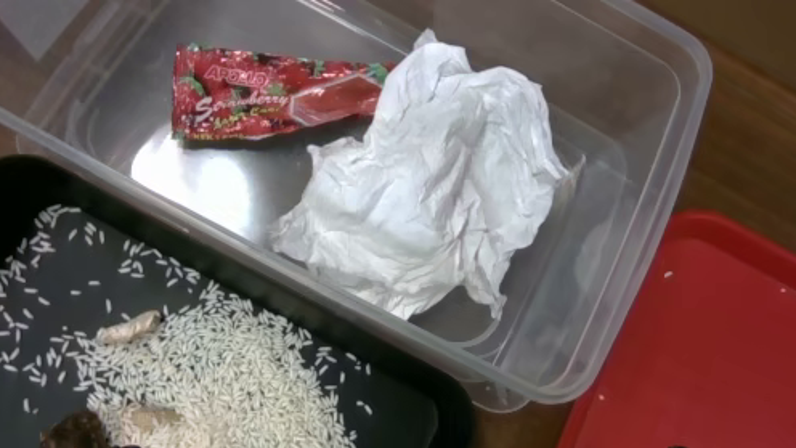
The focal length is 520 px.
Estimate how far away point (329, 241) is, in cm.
27.1
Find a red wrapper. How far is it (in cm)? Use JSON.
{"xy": [249, 95], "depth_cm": 30.2}
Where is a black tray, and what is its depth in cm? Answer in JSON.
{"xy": [416, 432], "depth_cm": 28.6}
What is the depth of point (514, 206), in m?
0.300
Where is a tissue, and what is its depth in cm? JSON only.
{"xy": [419, 209], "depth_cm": 26.5}
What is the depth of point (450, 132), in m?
0.274
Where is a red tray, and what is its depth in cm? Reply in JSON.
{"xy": [763, 371], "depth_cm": 32.0}
